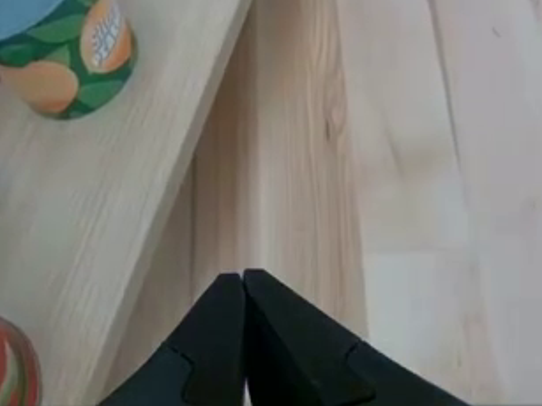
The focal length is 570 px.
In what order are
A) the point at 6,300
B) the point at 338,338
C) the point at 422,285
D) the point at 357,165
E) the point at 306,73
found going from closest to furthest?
the point at 338,338 < the point at 6,300 < the point at 422,285 < the point at 357,165 < the point at 306,73

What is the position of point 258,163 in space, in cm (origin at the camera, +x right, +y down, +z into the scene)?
(-0.7, -1.9, 27.5)

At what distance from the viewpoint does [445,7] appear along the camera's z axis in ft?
0.956

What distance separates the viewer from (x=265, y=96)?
29.0 cm

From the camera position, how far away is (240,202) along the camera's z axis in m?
0.269

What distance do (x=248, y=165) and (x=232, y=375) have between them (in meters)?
0.214

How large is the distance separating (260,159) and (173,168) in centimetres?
5.6

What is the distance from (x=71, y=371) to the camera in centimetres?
20.3

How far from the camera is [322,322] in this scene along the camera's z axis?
8.4cm

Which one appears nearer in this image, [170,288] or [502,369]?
[502,369]

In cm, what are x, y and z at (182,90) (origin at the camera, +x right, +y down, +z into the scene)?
(-3.9, -4.9, 24.6)

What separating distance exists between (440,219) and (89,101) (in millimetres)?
159

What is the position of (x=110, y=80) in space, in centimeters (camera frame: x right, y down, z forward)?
(-7.1, -5.4, 24.5)

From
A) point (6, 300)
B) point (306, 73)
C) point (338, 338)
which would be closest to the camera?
point (338, 338)

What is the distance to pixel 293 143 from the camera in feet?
0.907

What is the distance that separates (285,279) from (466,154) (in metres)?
0.095

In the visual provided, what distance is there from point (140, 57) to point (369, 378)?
223mm

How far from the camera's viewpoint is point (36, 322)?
214 mm

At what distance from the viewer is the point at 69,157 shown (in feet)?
0.799

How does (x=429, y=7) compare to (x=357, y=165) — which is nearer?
(x=357, y=165)

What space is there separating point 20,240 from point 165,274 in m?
0.067

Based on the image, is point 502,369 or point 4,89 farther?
point 4,89

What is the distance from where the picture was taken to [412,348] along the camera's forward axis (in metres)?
0.231
